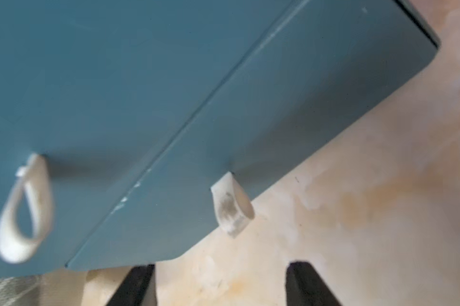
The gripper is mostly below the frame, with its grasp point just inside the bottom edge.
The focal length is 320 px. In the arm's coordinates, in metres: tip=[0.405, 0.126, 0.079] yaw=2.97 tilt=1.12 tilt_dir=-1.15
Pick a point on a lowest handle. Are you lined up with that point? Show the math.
Lowest handle: pixel (231, 204)
Going straight down, the gripper lands at: (338, 277)
Offset right in the picture ≈ -0.014 m
Offset up in the picture ≈ 0.026 m
Picture right, in the arm's axes = (cos(yaw), sin(yaw)) = (cos(2.97), sin(2.97)) = (-0.985, 0.171)
Picture up, in the arm's axes = (-sin(yaw), cos(yaw)) = (-0.171, -0.985)
Move = offset right × picture right + offset up × picture up = -0.014 × (-0.985, 0.171) + 0.026 × (-0.171, -0.985) = (0.009, -0.028) m
Target = tip + move = (0.405, 0.126) + (0.009, -0.028) = (0.414, 0.098) m
Length of the move = √(0.009² + (-0.028)²) = 0.029 m
Lined up (within 0.02 m)? 0.029 ≥ 0.02, so no
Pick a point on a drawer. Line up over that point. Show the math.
Drawer: pixel (52, 24)
Going straight down, the gripper lands at: (338, 277)
Offset right in the picture ≈ 0.019 m (measured in the arm's xy plane; from this camera angle, the point appears left of the landing spot)
Offset up in the picture ≈ 0.050 m
Picture right, in the arm's axes = (cos(yaw), sin(yaw)) = (cos(2.97), sin(2.97)) = (-0.985, 0.171)
Picture up, in the arm's axes = (-sin(yaw), cos(yaw)) = (-0.171, -0.985)
Move = offset right × picture right + offset up × picture up = 0.019 × (-0.985, 0.171) + 0.050 × (-0.171, -0.985) = (-0.027, -0.046) m
Target = tip + move = (0.405, 0.126) + (-0.027, -0.046) = (0.378, 0.080) m
Length of the move = √((-0.027)² + (-0.046)²) = 0.053 m
Lined up before the move (within 0.02 m)? 0.053 ≥ 0.02, so no
